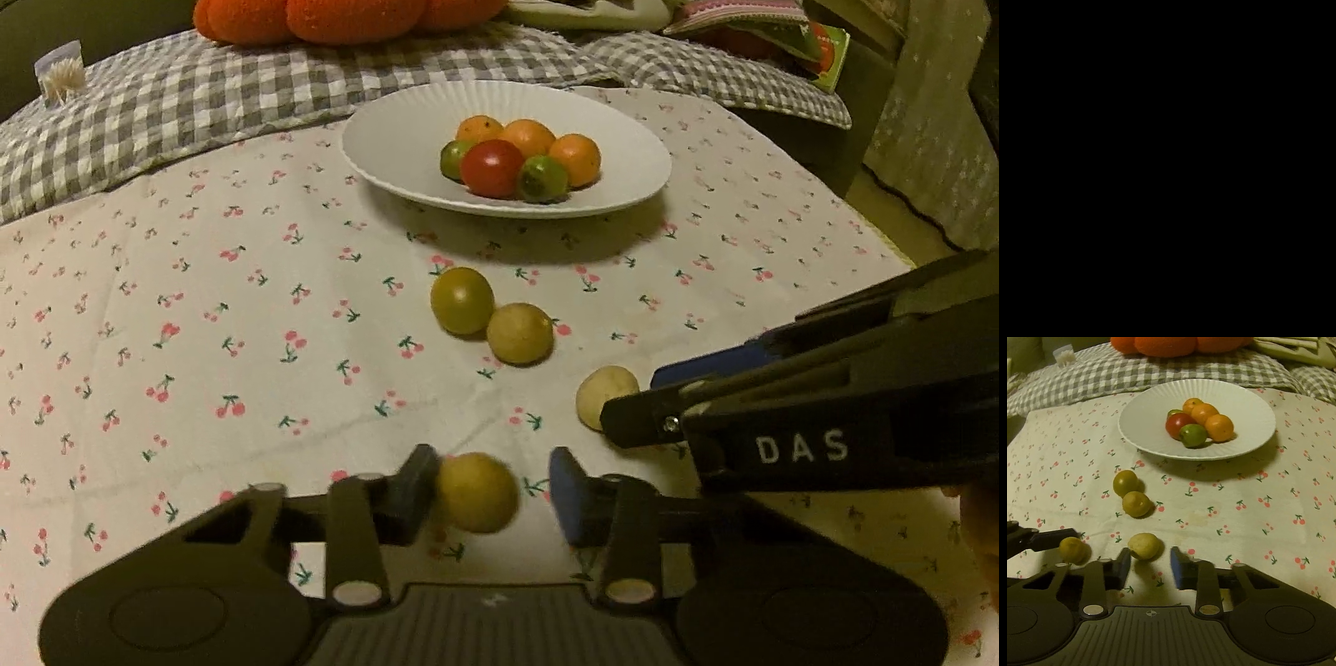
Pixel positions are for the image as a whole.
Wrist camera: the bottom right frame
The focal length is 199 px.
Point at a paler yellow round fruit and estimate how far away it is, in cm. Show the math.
Position in the image: (1144, 546)
Edge pixels: (1137, 533), (1152, 556)
Span in pixels = √((1152 − 1137)² + (556 − 533)²) = 27 px
Real span ≈ 2.4 cm
Distance = focal length × real span ÷ span in pixels = 199 × 2.4 ÷ 27 = 17.7 cm
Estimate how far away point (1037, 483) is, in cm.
27.8
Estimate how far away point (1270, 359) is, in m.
0.33
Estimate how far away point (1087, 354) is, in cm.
59.6
